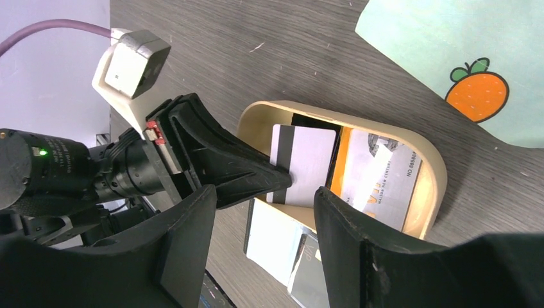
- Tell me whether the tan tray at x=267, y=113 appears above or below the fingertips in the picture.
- Above.
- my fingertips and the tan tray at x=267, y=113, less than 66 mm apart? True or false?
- False.
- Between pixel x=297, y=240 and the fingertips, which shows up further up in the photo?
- The fingertips.
